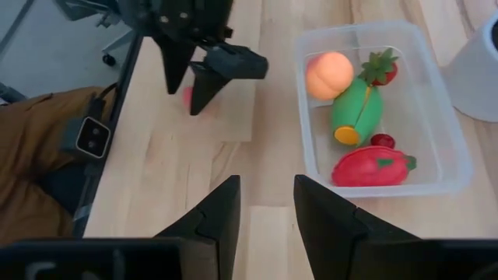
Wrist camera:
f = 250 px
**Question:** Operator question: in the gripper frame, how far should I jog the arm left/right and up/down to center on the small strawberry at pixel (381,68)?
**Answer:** Right: 12.9 centimetres, up: 3.5 centimetres

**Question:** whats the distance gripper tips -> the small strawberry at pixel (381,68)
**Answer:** 22.2 centimetres

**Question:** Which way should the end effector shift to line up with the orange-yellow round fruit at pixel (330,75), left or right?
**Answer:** Right

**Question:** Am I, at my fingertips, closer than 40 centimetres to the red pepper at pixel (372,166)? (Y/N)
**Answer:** Y

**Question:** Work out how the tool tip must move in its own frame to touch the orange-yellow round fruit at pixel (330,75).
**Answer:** Right: 7.1 centimetres, up: 3.0 centimetres, forward: 16.4 centimetres

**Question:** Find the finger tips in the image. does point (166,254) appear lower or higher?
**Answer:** Lower

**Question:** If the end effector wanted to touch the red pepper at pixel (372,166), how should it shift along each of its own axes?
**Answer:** Right: 10.3 centimetres, down: 4.7 centimetres, forward: 11.3 centimetres

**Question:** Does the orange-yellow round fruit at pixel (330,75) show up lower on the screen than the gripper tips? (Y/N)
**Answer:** N

